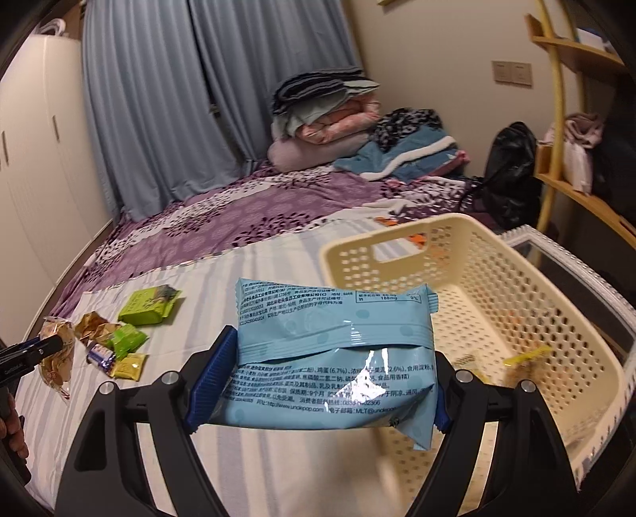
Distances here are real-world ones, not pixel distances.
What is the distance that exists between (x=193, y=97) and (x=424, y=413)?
1.609 metres

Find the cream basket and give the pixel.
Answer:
(529, 286)

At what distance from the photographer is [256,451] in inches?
7.04

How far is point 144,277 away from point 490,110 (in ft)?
4.565

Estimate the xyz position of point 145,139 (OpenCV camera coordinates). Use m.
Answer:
(-1.065, -0.762, 1.098)

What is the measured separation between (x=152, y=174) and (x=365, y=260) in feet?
4.989

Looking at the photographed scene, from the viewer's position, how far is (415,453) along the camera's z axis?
0.151 metres

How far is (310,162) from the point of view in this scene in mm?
1220

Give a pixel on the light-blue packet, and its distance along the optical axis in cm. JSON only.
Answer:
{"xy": [336, 354], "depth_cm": 8.4}

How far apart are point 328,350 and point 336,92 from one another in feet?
4.076

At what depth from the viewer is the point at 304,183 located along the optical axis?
1035mm

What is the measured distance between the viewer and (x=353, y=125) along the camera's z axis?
1090mm

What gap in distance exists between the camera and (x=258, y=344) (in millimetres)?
97

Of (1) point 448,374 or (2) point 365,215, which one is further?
(2) point 365,215

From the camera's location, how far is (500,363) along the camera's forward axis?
0.633 ft

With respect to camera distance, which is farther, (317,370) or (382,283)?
(382,283)

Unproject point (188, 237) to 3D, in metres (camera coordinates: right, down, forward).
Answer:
(-0.512, -0.098, 0.880)

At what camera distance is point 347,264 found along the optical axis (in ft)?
0.901

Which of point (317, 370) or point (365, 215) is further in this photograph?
point (365, 215)
